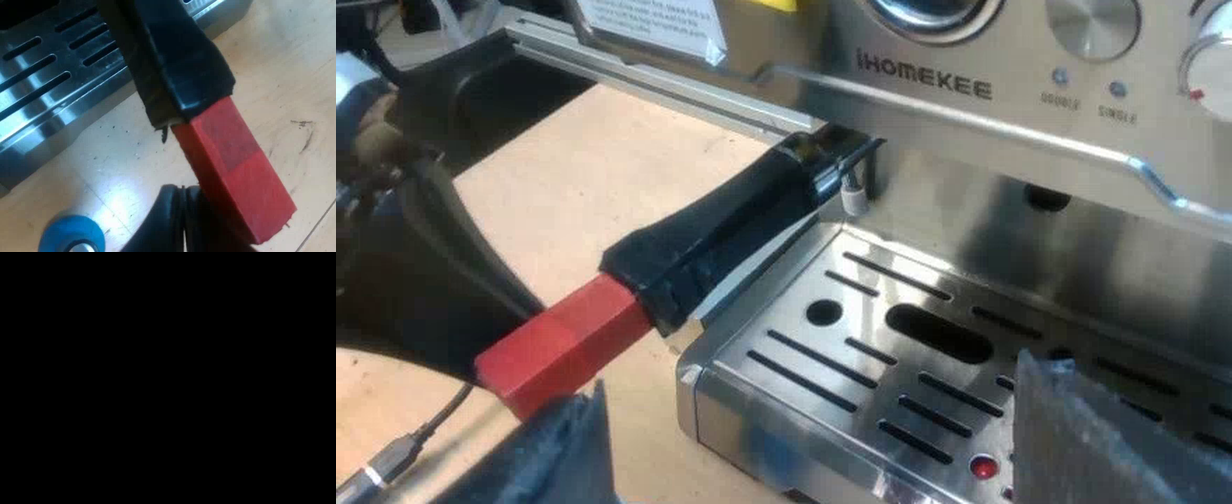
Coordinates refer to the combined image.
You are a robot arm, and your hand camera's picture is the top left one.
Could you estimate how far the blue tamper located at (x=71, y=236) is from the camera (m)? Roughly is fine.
~0.24 meters
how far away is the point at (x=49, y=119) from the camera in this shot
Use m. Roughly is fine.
~0.22 meters
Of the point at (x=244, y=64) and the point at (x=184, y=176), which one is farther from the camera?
the point at (x=244, y=64)
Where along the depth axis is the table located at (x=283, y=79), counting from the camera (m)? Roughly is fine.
~0.40 meters
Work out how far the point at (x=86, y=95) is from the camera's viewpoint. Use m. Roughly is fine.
~0.24 meters
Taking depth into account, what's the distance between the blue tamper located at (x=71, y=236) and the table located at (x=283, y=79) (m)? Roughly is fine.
~0.30 meters
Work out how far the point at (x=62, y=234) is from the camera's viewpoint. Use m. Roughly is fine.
~0.24 meters
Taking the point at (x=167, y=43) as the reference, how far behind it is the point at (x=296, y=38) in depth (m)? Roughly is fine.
~0.33 meters
